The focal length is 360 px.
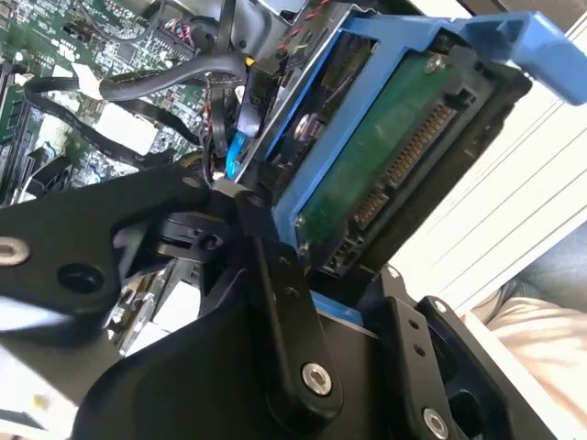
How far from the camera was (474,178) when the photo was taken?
0.364 m

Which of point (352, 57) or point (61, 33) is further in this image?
point (61, 33)

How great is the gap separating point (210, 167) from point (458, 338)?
0.195 meters

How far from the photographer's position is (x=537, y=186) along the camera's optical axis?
370mm

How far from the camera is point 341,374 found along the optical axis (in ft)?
0.252

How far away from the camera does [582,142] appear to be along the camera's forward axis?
34.5cm

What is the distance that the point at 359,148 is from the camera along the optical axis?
11.1 centimetres

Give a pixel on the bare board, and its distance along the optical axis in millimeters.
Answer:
(386, 161), 95 millimeters

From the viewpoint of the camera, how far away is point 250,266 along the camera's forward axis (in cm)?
9.1

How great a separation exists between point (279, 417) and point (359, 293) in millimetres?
58

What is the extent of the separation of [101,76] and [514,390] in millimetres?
327

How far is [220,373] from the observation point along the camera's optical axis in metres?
0.064

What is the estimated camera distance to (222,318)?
0.076 meters

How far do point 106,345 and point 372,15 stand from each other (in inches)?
5.79

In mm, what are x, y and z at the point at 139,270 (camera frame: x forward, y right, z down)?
(92, -39, 13)

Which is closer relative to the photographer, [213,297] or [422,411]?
[422,411]

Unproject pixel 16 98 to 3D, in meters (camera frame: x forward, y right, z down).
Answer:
(0.278, -0.214, -0.094)
